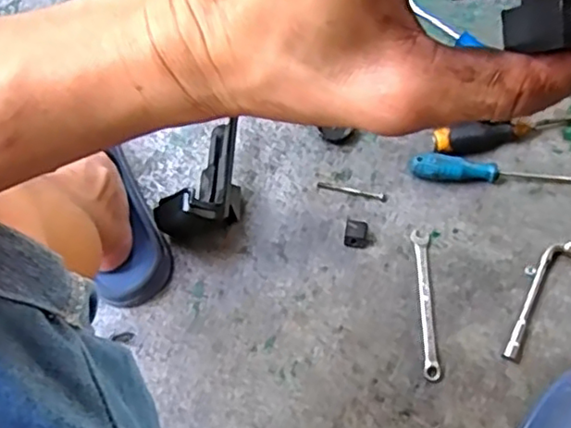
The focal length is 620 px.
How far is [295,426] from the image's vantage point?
63.1 cm

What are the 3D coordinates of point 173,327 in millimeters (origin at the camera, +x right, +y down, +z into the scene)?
(-119, 120, 671)

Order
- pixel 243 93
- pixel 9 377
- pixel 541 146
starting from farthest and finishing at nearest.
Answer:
pixel 541 146 > pixel 9 377 > pixel 243 93

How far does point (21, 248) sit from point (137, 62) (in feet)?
0.348

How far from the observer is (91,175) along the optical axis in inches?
23.29

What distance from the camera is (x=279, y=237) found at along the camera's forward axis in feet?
2.294

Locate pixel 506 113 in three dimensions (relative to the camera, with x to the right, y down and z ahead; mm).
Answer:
(63, -29, 176)

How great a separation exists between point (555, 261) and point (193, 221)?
0.386 metres

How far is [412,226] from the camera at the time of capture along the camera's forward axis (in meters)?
0.690

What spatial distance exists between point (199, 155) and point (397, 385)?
1.102ft

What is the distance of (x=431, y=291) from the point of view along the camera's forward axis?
0.666m

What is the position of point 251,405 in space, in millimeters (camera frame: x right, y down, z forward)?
(-35, 191, 640)

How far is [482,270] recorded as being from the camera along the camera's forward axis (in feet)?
2.204

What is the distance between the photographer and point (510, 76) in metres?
0.170

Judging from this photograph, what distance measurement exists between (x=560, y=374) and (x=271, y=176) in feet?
1.194

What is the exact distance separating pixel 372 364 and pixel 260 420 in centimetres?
12.5

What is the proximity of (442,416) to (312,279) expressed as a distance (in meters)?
0.186

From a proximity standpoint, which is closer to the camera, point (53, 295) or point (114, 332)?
point (53, 295)

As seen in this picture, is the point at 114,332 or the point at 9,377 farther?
the point at 114,332

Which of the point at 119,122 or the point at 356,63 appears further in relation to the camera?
the point at 119,122

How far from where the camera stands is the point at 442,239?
68.2 centimetres

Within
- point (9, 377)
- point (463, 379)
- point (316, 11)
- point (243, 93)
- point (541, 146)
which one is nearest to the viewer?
point (316, 11)

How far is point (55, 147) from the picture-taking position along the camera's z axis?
0.205 metres
